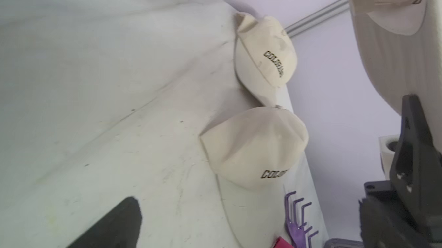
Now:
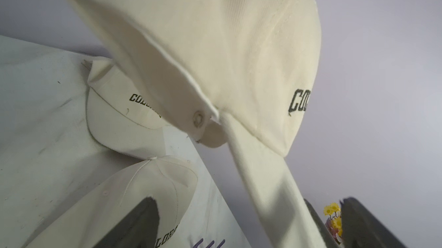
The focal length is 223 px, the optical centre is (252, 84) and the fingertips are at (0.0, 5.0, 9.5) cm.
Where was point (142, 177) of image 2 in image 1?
[274, 118]
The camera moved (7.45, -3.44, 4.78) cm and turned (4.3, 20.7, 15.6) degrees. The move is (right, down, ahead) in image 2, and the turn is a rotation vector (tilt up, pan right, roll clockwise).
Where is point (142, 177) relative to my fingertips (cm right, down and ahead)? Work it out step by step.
In image 1: (274, 118)
Lens distortion: small
Without the rotation = (274, 118) rotated by (-4.3, -20.7, -15.6) degrees = (204, 140)
Parallax in x = 204 − 142 = 62 px
Pixels from centre = 204 − 252 = -48 px
Depth = (focal length × move right − pixels from centre × move ahead) / parallax = (223 × 7.45 − (-48) × 4.78) / 62 = (1661.35 − (-229.44)) / 62 = 1890.79 / 62 = 30.5 cm
Right of the camera ≈ -15.2 cm
Down from the camera ≈ 12.0 cm
From the fingertips = (right, down, depth) − fingertips = (-15.2, 12.0, 30.5) − (0.0, 5.0, 9.5) = (-15.2, 7.0, 21.0) cm
Between the fingers? no
